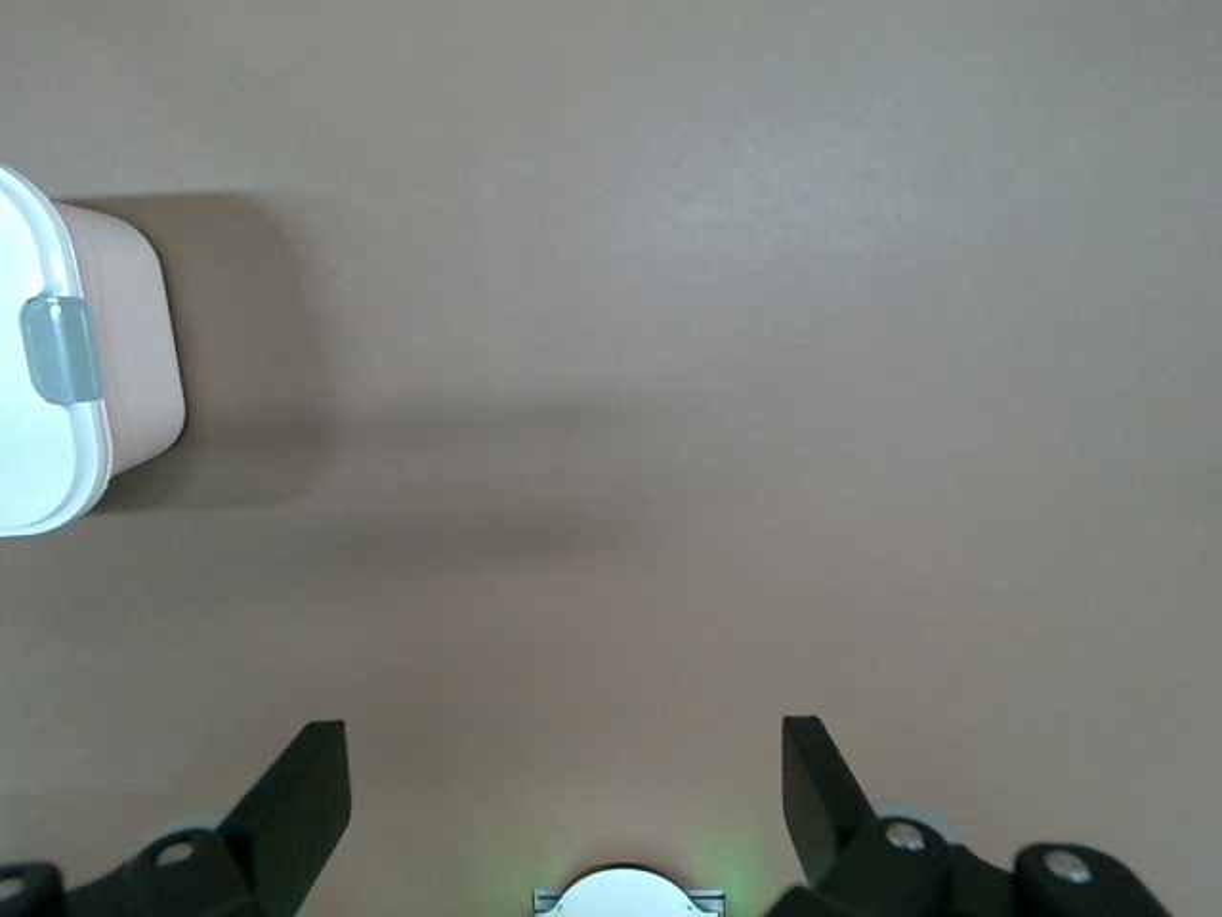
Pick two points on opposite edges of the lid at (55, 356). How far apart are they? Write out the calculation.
True span: about 20.4 cm
Edge pixels: (55, 213), (55, 526)
Span in pixels = 526 - 213 = 313 px
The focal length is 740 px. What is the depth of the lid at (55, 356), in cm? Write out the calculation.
Depth = focal length * true span / span in pixels = 740 * 20.4 / 313 = 48.2 cm
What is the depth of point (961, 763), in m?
0.667
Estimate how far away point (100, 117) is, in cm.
56.6
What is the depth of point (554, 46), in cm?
54.3
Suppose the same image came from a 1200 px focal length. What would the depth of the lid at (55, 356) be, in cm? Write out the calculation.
Depth = focal length * true span / span in pixels = 1200 * 20.4 / 313 = 78.2 cm
